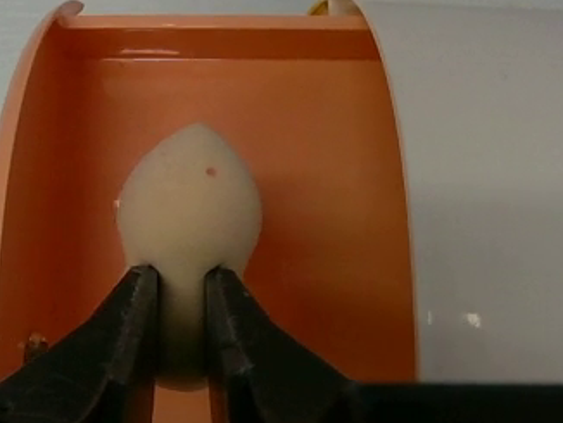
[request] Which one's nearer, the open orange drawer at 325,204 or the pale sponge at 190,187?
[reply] The pale sponge.
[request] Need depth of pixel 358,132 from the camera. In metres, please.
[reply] Approximately 0.211 m.
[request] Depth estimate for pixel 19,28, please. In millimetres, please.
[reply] Approximately 376 mm.
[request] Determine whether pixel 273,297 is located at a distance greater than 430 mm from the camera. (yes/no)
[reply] No.
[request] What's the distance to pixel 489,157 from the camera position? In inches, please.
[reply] Approximately 5.9 in.
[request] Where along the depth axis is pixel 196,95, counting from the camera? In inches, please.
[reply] Approximately 8.2 in.
